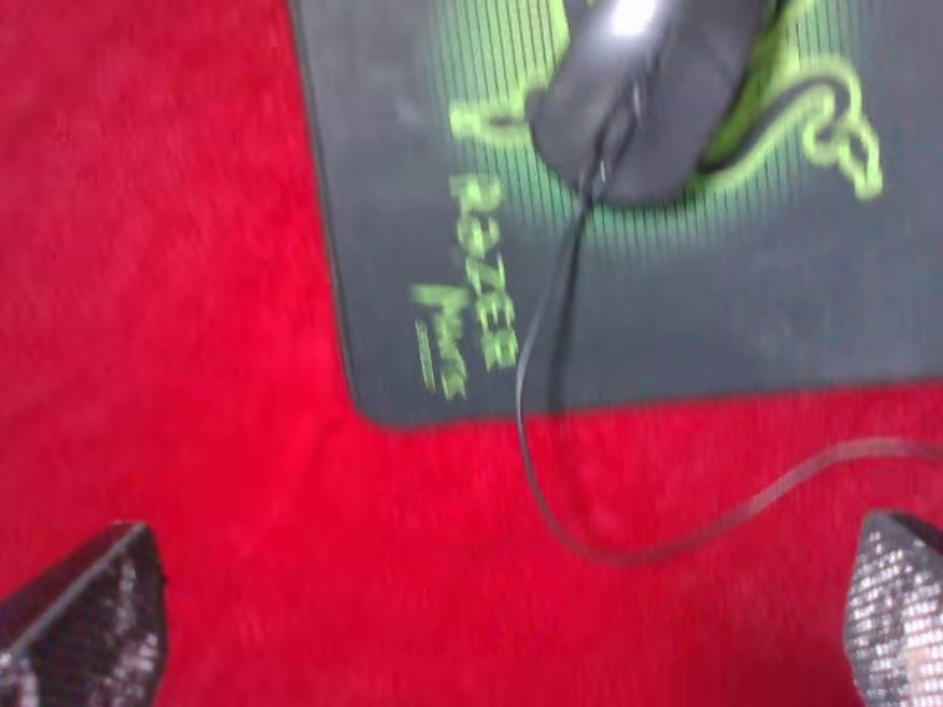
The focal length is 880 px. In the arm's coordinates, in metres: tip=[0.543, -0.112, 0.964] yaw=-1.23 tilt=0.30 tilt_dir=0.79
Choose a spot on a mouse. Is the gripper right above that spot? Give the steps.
Mouse: at (637, 99)
Going straight down, the gripper lands at: (556, 366)
Gap right in the image: about 0.027 m
Gap up in the image: about 0.092 m
Image right, in the arm's axes = (cos(yaw), sin(yaw)) = (cos(-1.23), sin(-1.23)) = (0.334, -0.942)
Image up, in the arm's axes = (-sin(yaw), cos(yaw)) = (0.942, 0.334)
Move = gap right * image right + gap up * image up = 0.027 * (0.334, -0.942) + 0.092 * (0.942, 0.334) = (0.096, 0.005) m
Goal = tip + move = (0.543, -0.112) + (0.096, 0.005) = (0.639, -0.107) m
Distance to move = sqrt(0.096^2 + 0.005^2) = 0.096 m
Lined up (within 0.02 m)? 0.096 >= 0.02, so no
